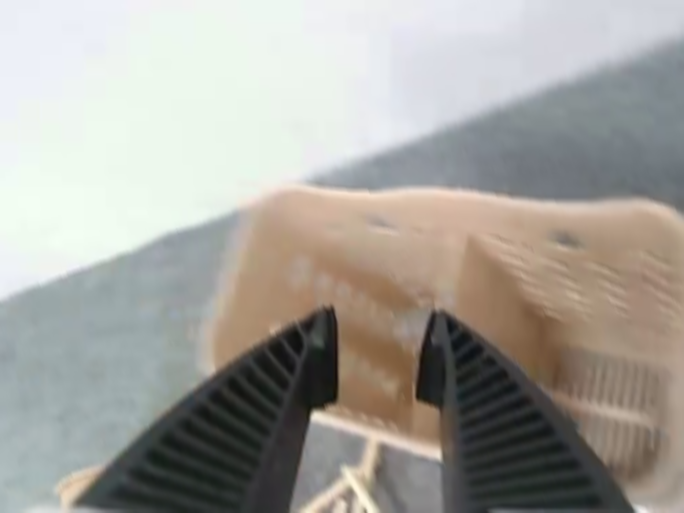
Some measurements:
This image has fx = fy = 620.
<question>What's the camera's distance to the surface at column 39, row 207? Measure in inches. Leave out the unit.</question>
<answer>19.2</answer>
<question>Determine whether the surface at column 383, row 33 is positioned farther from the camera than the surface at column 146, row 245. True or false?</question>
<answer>False</answer>
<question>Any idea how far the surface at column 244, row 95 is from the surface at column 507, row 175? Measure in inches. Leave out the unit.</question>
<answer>6.7</answer>
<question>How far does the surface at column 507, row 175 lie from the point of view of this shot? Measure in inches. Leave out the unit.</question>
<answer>14.2</answer>
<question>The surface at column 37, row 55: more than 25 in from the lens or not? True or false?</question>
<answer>False</answer>
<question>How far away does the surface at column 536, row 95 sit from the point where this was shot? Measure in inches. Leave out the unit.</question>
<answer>14.4</answer>
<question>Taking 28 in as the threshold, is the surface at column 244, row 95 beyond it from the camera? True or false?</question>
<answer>False</answer>
